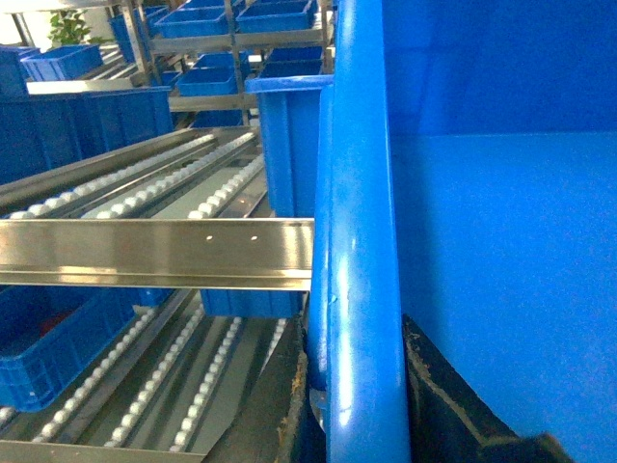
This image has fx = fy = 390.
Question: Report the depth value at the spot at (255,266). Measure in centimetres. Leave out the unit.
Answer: 52.0

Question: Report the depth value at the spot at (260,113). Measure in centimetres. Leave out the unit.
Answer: 44.8

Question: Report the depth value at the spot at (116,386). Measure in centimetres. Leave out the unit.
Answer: 106.3

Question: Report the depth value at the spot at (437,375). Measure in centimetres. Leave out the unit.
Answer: 7.1

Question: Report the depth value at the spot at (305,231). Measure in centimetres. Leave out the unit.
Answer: 50.0

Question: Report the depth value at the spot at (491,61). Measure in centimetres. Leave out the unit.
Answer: 23.3

